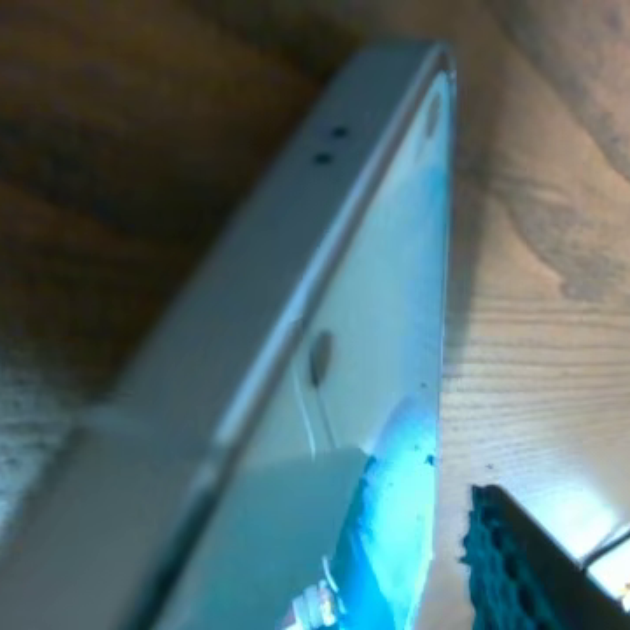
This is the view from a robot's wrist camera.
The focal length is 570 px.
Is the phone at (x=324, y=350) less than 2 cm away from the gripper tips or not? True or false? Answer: False
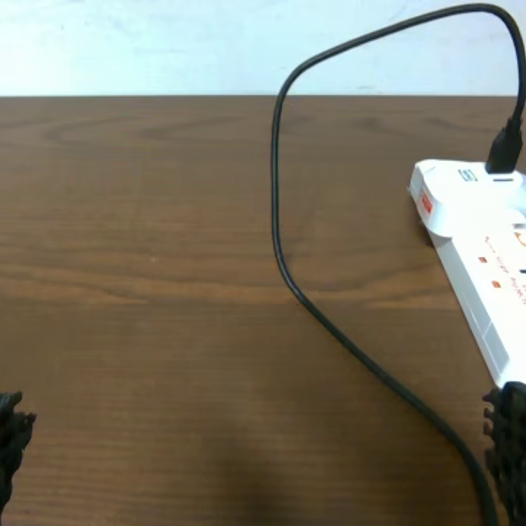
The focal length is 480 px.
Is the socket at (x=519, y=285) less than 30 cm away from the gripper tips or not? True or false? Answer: True
